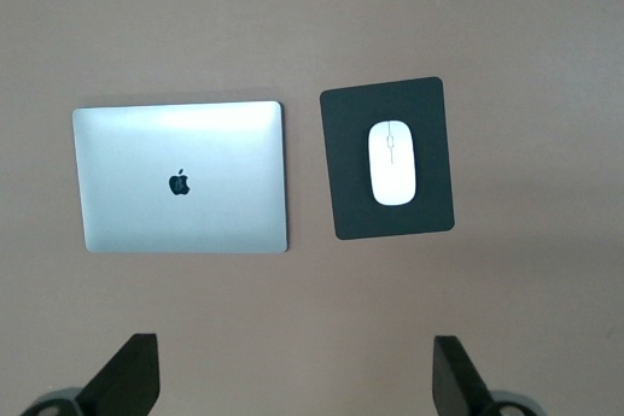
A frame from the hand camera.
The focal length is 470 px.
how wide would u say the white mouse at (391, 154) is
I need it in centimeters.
Approximately 5.8 cm.

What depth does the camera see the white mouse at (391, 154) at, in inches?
24.7 in or so.

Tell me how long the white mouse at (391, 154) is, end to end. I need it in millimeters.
It measures roughly 114 mm.

